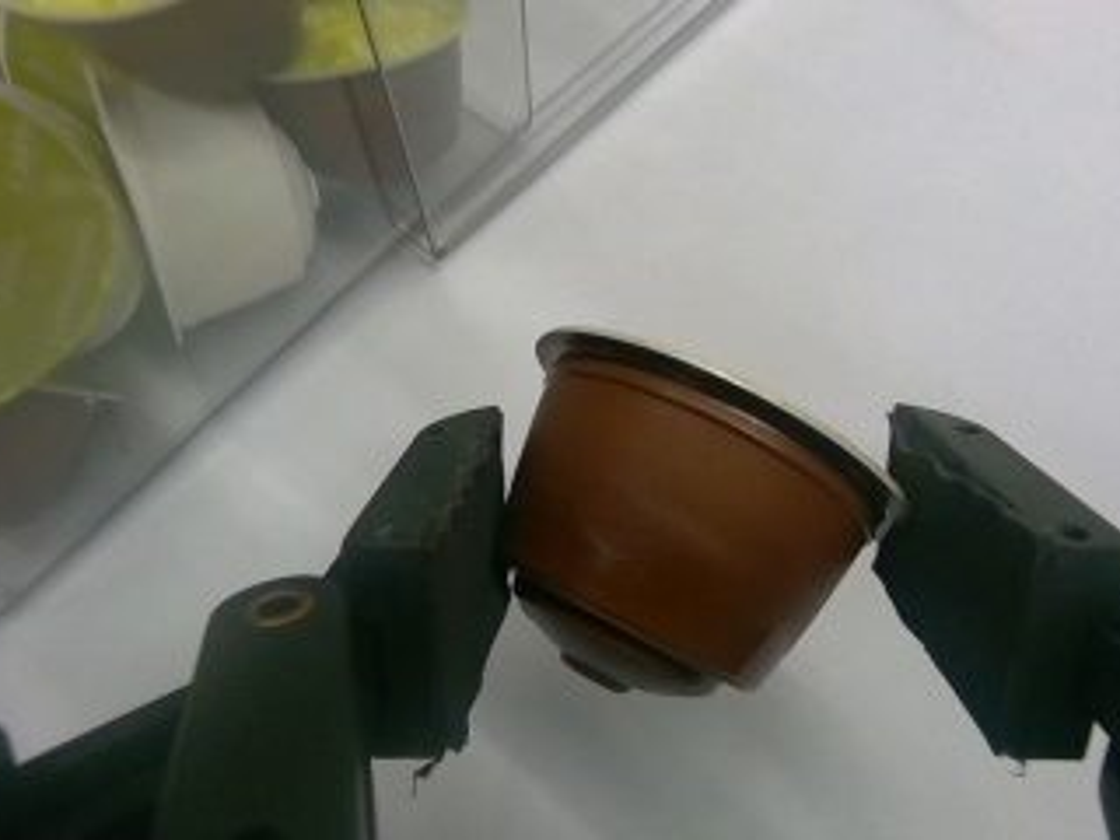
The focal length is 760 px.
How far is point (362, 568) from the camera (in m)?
0.067
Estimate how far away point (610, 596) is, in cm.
7.5
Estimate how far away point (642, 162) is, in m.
0.202
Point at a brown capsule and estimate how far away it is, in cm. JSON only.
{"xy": [684, 516], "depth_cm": 7.5}
